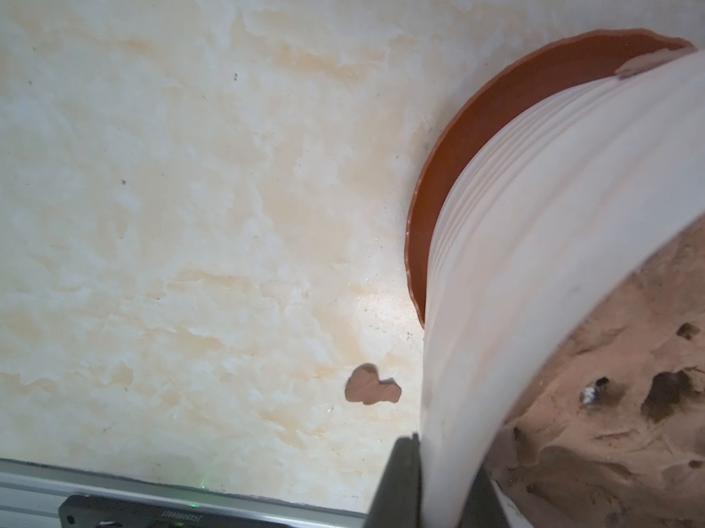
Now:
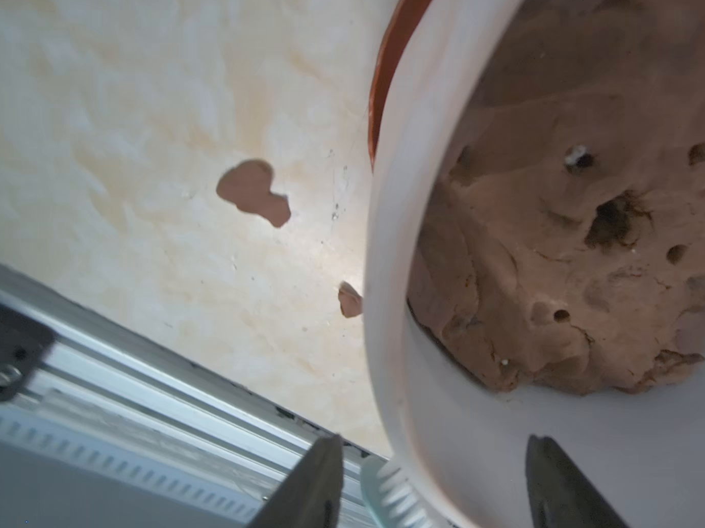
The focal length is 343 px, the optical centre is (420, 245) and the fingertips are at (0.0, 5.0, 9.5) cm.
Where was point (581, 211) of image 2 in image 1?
[626, 425]
